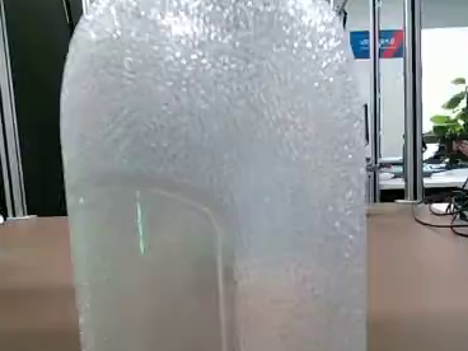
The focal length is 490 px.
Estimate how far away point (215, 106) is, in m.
0.11
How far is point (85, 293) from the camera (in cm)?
12.7
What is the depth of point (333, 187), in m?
0.13
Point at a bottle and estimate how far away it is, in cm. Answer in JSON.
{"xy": [218, 228], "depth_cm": 11.8}
